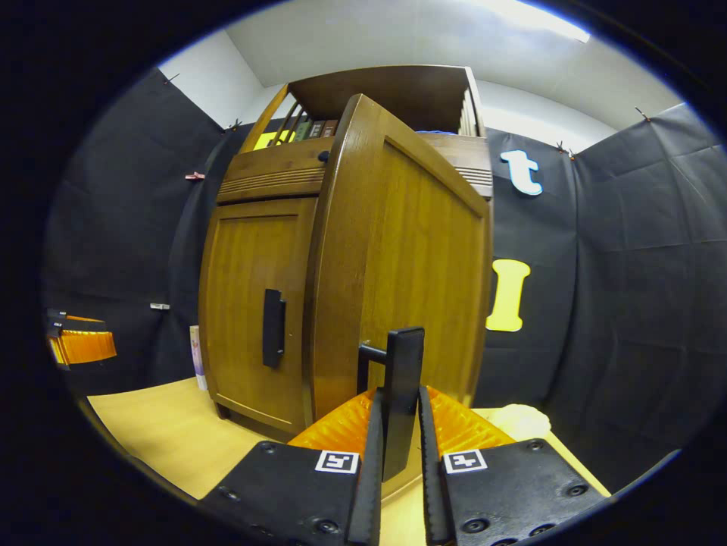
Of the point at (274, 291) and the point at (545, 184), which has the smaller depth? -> point at (274, 291)
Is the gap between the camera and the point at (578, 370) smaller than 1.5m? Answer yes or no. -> yes
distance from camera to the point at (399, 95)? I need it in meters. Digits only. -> 0.646
